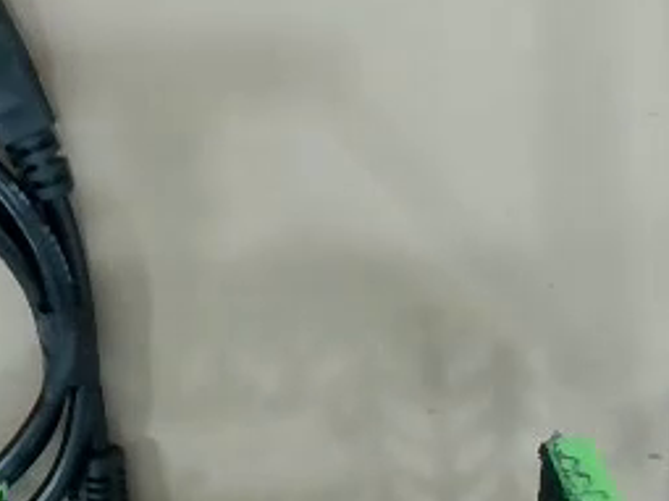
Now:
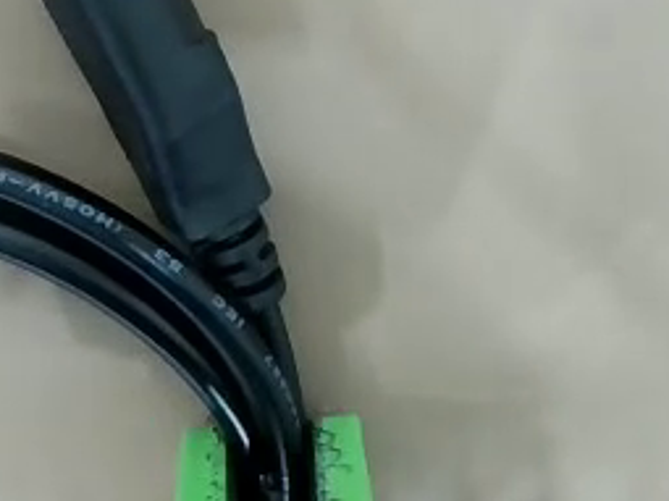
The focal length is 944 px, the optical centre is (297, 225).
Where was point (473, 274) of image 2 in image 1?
[285, 189]
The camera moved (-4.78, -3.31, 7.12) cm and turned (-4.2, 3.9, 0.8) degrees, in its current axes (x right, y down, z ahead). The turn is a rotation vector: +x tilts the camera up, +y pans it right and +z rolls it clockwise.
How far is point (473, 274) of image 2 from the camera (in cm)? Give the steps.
In image 1: (285, 189)
Lens distortion: small
Without the rotation = (285, 189) rotated by (4.2, -3.9, -0.8) degrees = (219, 120)
Parallax in x = 219 - 473 = -254 px
Pixels from centre = 219 - 297 = -78 px
Depth = (focal length * move right - pixels from centre * move ahead) / parallax = (944 * (-4.78) - (-78) * 7.12) / (-254) = (-4512.32 - (-555.36)) / (-254) = -3956.96 / (-254) = 15.6 cm
